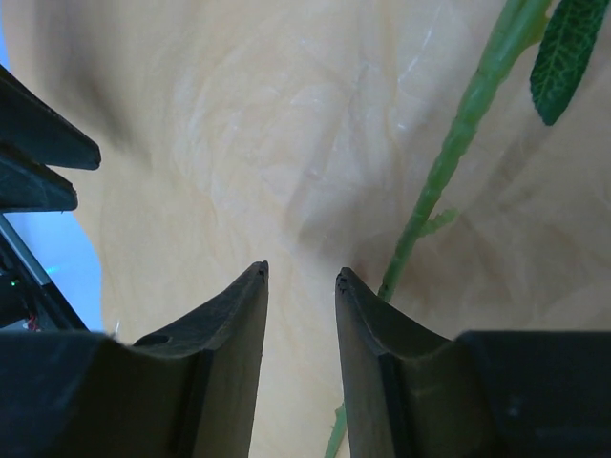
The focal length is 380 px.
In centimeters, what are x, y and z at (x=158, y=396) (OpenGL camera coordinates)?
(-2.0, -2.3, -5.0)

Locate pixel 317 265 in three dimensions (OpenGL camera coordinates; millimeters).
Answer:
(5, -16, -164)

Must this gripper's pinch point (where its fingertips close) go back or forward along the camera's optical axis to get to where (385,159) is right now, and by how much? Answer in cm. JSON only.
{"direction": "back", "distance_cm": 2.1}

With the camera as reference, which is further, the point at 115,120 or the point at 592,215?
the point at 115,120

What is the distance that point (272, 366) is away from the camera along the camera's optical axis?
0.211 m

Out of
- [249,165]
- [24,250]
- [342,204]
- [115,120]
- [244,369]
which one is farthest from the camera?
[24,250]

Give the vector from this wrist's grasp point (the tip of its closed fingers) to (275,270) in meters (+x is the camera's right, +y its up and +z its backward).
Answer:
(-0.012, -0.002, -0.032)

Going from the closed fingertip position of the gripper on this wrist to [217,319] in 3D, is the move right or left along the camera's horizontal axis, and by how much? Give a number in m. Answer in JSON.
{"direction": "left", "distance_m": 0.019}

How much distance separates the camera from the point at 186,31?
165 millimetres

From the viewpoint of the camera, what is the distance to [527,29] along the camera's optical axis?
0.093 meters

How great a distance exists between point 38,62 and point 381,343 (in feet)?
1.015

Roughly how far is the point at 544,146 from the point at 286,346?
149mm

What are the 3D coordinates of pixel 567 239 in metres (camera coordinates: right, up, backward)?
(0.073, -0.003, -0.103)

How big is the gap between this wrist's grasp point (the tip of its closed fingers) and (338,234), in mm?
22

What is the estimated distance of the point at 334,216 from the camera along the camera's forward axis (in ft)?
0.491

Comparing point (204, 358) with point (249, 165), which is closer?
point (204, 358)

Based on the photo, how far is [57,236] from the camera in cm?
35.5

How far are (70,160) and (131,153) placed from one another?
0.033 metres

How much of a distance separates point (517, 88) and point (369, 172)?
5.2 cm

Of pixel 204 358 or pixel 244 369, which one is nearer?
pixel 204 358

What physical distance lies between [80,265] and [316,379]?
0.267 metres

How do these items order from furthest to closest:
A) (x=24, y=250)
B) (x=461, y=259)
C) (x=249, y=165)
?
(x=24, y=250), (x=249, y=165), (x=461, y=259)

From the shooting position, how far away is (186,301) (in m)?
0.244

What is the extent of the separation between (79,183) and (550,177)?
302 millimetres

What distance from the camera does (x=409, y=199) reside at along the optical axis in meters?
0.128

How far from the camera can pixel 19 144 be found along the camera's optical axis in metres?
0.197

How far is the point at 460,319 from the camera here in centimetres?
13.1
